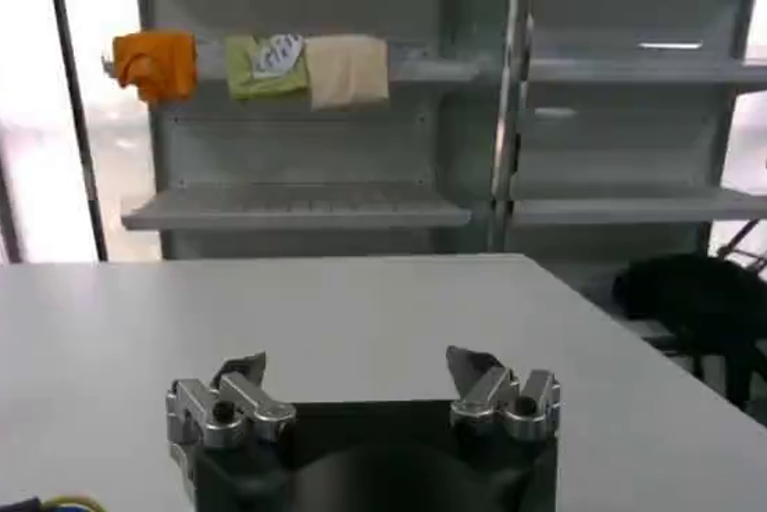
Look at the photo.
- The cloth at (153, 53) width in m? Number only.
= 0.188
